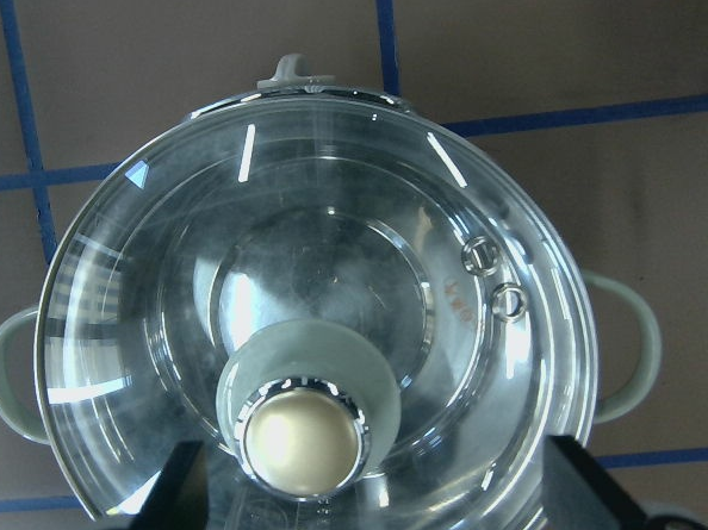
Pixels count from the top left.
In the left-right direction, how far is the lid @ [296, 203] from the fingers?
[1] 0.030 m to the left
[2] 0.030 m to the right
1
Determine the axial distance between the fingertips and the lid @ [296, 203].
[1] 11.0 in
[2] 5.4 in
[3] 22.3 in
2
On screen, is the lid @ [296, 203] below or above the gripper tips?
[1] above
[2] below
1
